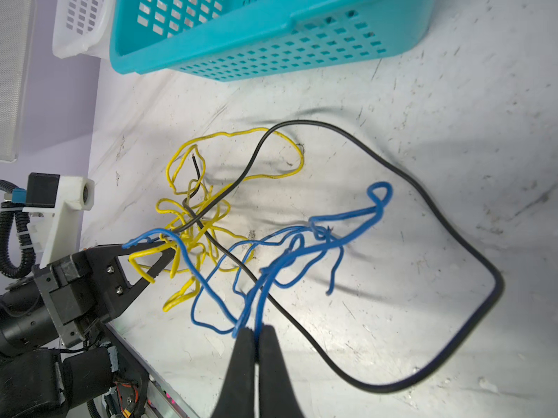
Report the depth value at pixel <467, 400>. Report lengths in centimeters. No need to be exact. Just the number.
14

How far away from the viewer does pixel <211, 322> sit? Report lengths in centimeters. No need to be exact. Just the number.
25

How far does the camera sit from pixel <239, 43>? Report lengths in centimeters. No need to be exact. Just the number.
11

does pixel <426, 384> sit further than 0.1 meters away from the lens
Yes.

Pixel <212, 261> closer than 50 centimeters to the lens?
Yes.

